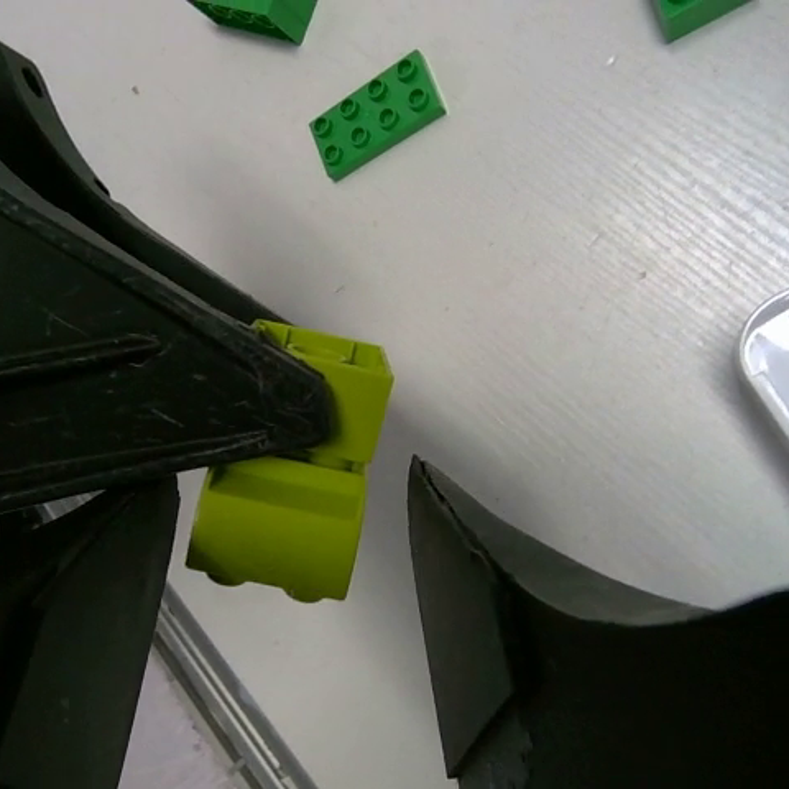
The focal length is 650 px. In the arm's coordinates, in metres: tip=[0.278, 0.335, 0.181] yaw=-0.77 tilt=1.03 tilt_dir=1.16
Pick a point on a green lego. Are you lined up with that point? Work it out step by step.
Green lego: at (396, 102)
Where the gripper would land, going straight down: (292, 475)
Error right in the picture ≈ -0.038 m (as if seen from straight overhead; perspective puts the point's pixel right of the landing spot)
Error up in the picture ≈ 0.165 m
Picture right, in the arm's axes = (cos(yaw), sin(yaw)) = (cos(-0.77), sin(-0.77)) = (0.718, -0.696)
Picture up, in the arm's axes = (-sin(yaw), cos(yaw)) = (0.696, 0.718)
Move = error right × picture right + error up × picture up = -0.038 × (0.718, -0.696) + 0.165 × (0.696, 0.718) = (0.088, 0.145) m
Target = tip + move = (0.278, 0.335) + (0.088, 0.145) = (0.366, 0.480) m
Distance to move = √(0.088² + 0.145²) = 0.170 m
Lined up (within 0.02 m)? 0.170 ≥ 0.02, so no
